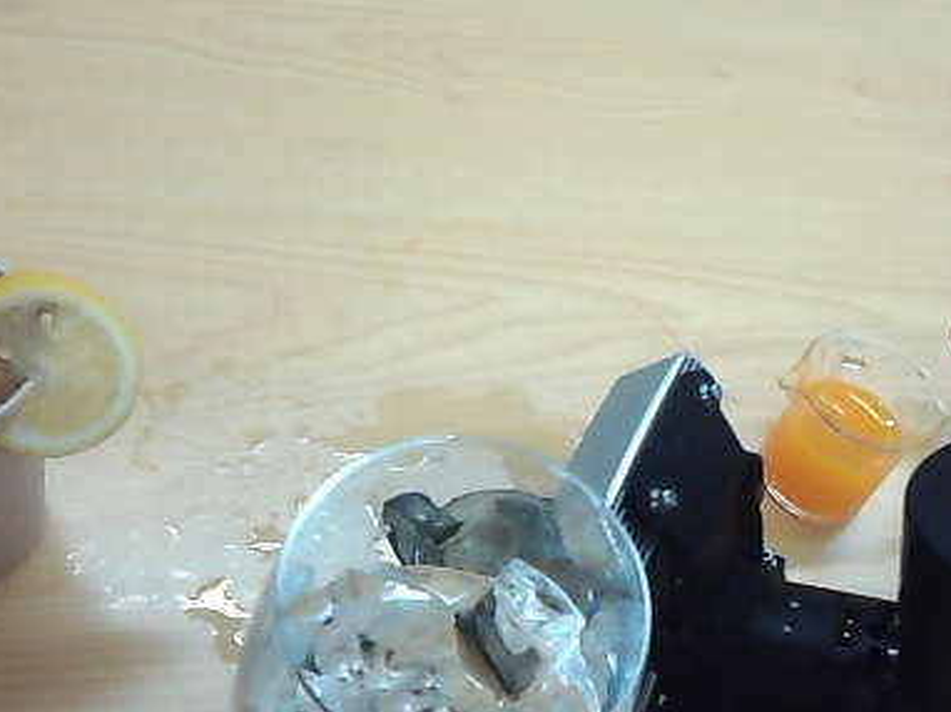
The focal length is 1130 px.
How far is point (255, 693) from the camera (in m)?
0.20
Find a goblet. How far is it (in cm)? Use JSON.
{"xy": [446, 668], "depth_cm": 19.7}
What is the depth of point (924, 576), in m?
0.27
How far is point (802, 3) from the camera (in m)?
0.72
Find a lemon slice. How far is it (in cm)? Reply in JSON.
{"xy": [38, 364], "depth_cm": 31.4}
